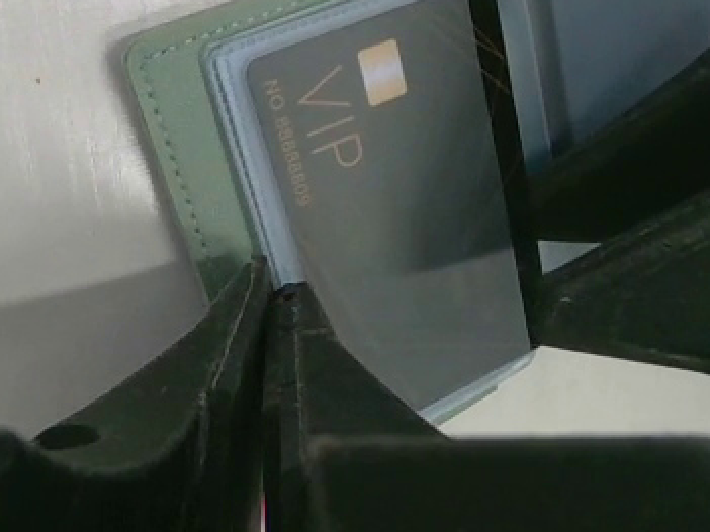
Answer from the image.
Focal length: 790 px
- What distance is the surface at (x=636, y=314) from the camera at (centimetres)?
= 14.4
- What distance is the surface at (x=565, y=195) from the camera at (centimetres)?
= 17.6
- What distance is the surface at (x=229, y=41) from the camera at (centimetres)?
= 13.7
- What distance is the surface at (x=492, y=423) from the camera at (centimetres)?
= 21.0
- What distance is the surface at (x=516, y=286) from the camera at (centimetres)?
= 18.5
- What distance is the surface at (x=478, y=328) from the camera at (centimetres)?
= 18.3
